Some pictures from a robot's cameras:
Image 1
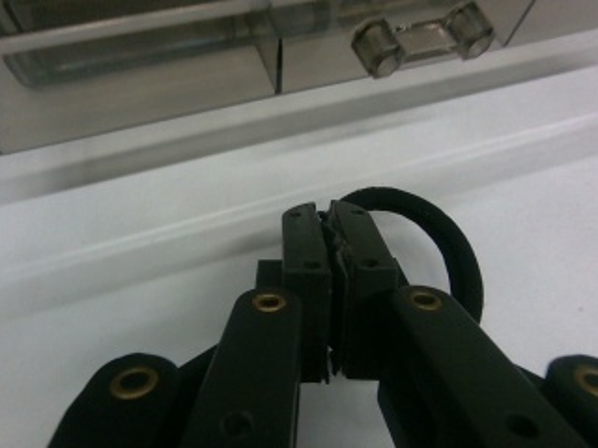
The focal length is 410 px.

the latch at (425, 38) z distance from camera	10.2 cm.
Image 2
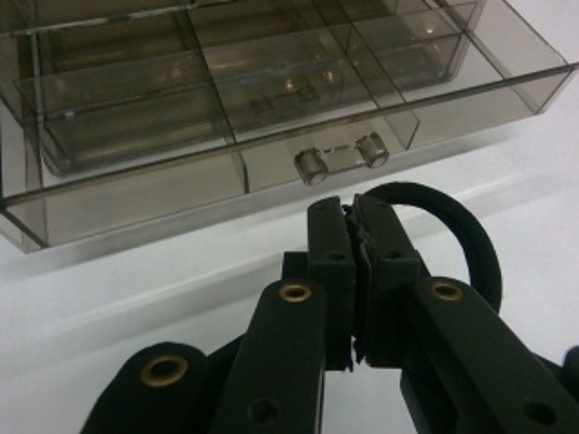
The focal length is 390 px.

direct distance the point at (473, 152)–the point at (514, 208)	4.0 cm.
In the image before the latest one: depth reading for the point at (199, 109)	10.8 cm.
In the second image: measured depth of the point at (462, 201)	19.5 cm.
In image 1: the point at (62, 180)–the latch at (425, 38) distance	12.0 cm.
